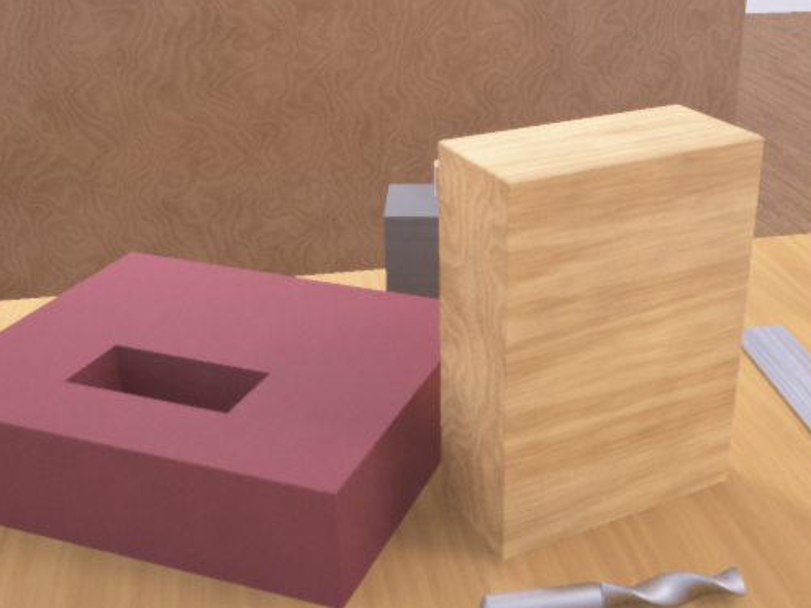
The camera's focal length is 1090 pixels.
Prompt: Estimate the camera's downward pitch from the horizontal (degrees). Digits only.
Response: 26

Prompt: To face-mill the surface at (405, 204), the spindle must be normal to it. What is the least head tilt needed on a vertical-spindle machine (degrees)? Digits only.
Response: 0

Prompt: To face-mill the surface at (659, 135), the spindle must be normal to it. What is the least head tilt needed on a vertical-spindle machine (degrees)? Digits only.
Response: 0

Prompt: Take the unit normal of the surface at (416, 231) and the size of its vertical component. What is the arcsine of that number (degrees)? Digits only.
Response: 0

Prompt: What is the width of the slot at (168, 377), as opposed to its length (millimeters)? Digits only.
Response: 35

